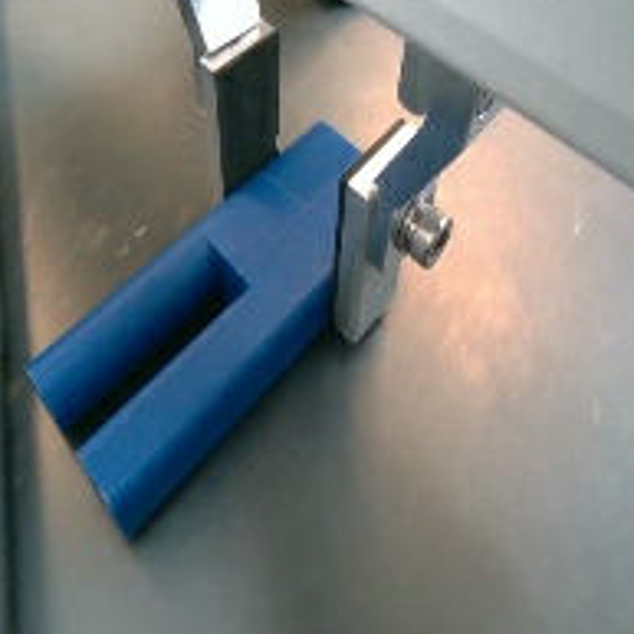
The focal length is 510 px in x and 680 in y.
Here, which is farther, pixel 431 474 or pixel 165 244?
pixel 165 244

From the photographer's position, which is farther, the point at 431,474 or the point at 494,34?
the point at 431,474

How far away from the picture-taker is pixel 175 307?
0.146 metres

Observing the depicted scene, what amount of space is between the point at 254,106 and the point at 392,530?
0.098 metres

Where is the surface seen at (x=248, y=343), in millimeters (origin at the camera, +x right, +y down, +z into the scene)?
(-18, 5, 133)

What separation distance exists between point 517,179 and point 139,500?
14.4 cm

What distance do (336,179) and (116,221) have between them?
2.77 inches

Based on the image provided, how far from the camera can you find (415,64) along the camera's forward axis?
0.117 metres

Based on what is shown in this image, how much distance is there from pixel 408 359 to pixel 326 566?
1.94 inches

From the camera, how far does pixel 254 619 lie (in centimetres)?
10.7

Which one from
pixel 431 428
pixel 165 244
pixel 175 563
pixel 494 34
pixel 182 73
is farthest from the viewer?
pixel 182 73

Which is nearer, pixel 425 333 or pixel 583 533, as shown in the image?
pixel 583 533

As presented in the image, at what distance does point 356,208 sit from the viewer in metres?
0.121

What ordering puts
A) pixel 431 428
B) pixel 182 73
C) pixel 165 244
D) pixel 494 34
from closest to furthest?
pixel 494 34 → pixel 431 428 → pixel 165 244 → pixel 182 73

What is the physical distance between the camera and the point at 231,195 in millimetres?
159

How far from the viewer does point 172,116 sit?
186mm

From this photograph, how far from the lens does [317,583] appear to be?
112 millimetres

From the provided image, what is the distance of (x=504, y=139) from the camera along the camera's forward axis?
0.191m

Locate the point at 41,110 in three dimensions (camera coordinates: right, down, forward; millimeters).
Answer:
(-102, -58, 183)

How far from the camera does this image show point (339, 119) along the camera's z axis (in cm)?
19.0

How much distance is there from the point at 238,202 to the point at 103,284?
44 millimetres

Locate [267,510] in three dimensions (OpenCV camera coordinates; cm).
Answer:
(-1.2, 3.4, 11.9)
